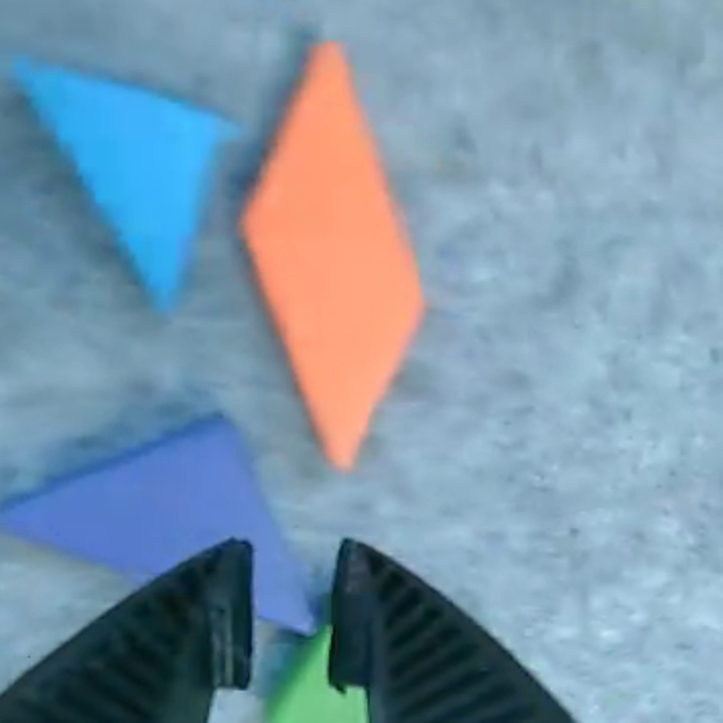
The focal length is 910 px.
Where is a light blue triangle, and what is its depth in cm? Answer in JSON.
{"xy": [139, 145], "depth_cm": 15.3}
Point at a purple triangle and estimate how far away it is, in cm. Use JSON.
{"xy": [149, 508], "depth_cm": 16.8}
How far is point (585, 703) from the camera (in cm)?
19.6
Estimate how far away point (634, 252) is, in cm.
17.2
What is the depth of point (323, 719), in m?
0.18
